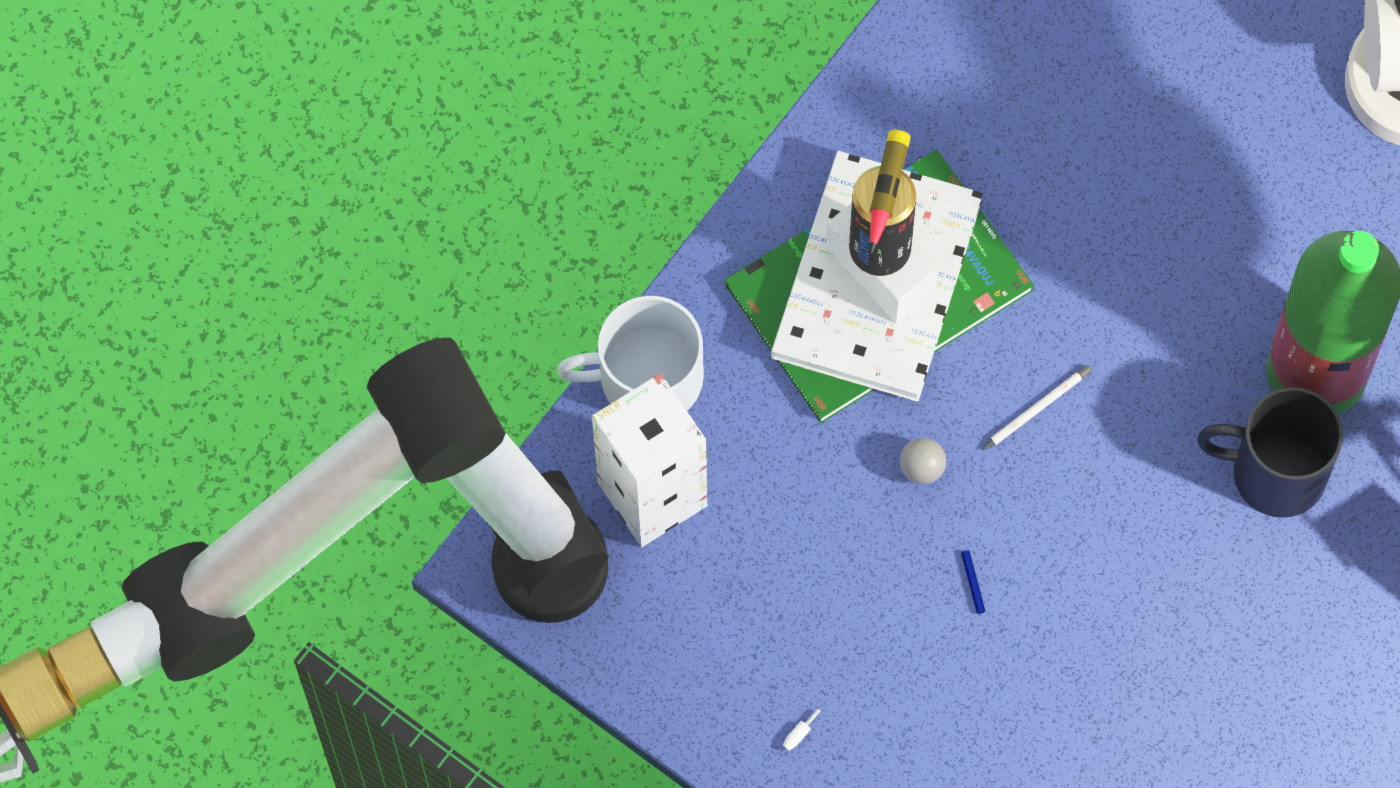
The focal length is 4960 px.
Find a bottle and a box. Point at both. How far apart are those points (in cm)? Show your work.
Bottle: pixel (1335, 317), depth: about 404.4 cm
Box: pixel (650, 459), depth: about 406.5 cm
Gap across the image: about 57.0 cm
Depth gap = 406.5 - 404.4 = 2.1 cm
Total distance = sqrt(gap across the image^2 + depth gap^2) = sqrt(57.0^2 + 2.1^2) = 57.0 cm
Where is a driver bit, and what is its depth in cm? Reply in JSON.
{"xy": [973, 582], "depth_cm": 422.3}
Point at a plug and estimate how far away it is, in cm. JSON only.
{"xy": [799, 732], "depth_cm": 418.0}
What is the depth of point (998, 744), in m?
4.186
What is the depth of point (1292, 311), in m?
4.102
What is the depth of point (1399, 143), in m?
4.343
